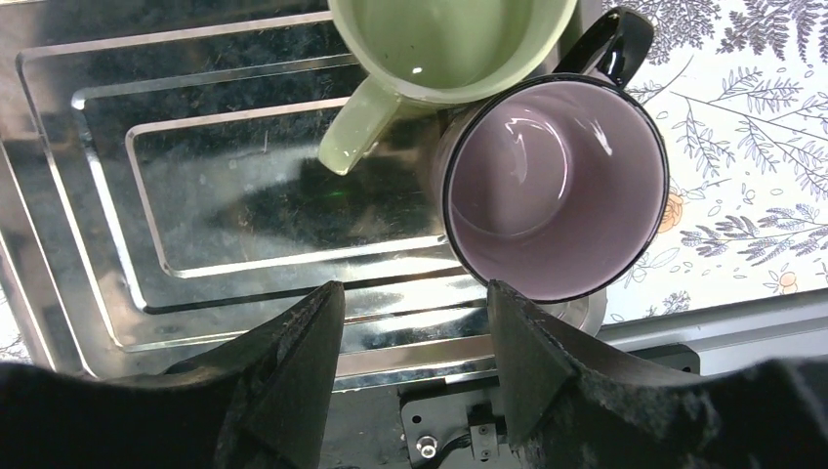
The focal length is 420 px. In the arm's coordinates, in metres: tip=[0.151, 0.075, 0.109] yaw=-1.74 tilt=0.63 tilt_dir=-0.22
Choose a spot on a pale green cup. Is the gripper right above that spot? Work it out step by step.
Pale green cup: at (443, 51)
Where the gripper would land: (411, 227)
Offset right in the picture ~ 0.018 m
Offset up in the picture ~ 0.098 m
Picture right, in the arm's axes = (cos(yaw), sin(yaw)) = (cos(-1.74), sin(-1.74)) = (-0.168, -0.986)
Picture up, in the arm's axes = (-sin(yaw), cos(yaw)) = (0.986, -0.168)
Move = offset right * picture right + offset up * picture up = 0.018 * (-0.168, -0.986) + 0.098 * (0.986, -0.168) = (0.094, -0.034) m
Target = tip + move = (0.151, 0.075) + (0.094, -0.034) = (0.245, 0.041) m
Distance to move = sqrt(0.094**2 + (-0.034)**2) = 0.100 m
Lined up (within 0.02 m)? 0.100 >= 0.02, so no
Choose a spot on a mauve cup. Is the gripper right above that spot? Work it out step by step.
Mauve cup: at (550, 178)
Where the gripper would land: (411, 227)
Offset right in the picture ~ 0.081 m
Offset up in the picture ~ 0.029 m
Picture right, in the arm's axes = (cos(yaw), sin(yaw)) = (cos(-1.74), sin(-1.74)) = (-0.168, -0.986)
Picture up, in the arm's axes = (-sin(yaw), cos(yaw)) = (0.986, -0.168)
Move = offset right * picture right + offset up * picture up = 0.081 * (-0.168, -0.986) + 0.029 * (0.986, -0.168) = (0.015, -0.085) m
Target = tip + move = (0.151, 0.075) + (0.015, -0.085) = (0.166, -0.010) m
Distance to move = sqrt(0.015**2 + (-0.085)**2) = 0.086 m
Lined up (within 0.02 m)? 0.086 >= 0.02, so no
